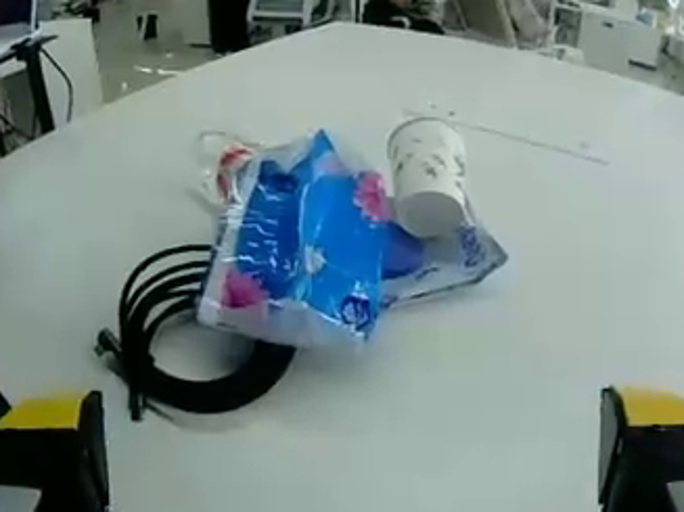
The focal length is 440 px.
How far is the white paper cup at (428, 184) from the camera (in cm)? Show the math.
True size ≈ 9.8 cm
Edge pixels: (426, 119), (430, 236)
Size in the image = √((430 − 426)² + (236 − 119)²) = 117 px
Depth = focal length × true size / size in the image = 440 × 9.8 / 117 = 36.9 cm
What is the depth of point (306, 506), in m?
0.180
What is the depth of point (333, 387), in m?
0.243
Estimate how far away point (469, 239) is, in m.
0.336
